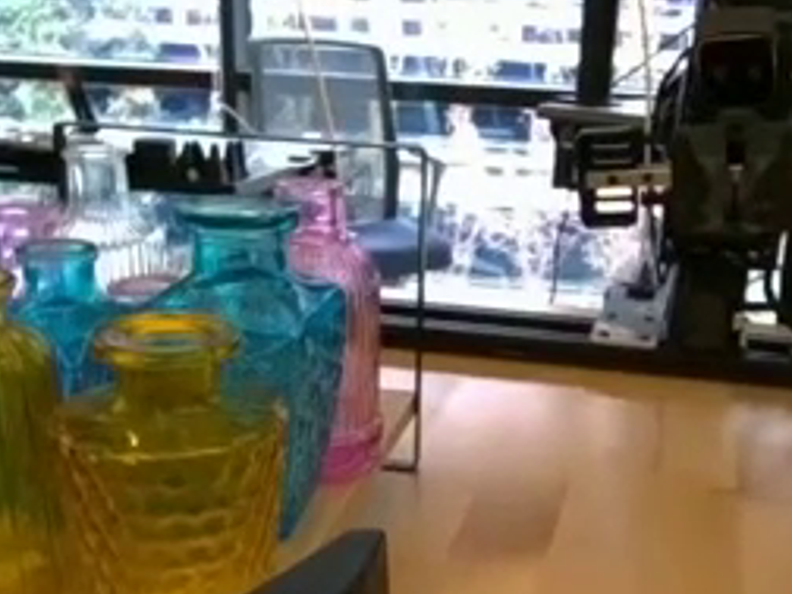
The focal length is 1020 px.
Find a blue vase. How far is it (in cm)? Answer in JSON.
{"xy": [287, 309], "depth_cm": 37.4}
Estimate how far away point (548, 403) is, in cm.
68.8
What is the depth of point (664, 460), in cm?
60.5
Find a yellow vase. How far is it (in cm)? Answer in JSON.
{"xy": [168, 447], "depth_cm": 31.9}
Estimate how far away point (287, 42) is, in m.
3.178
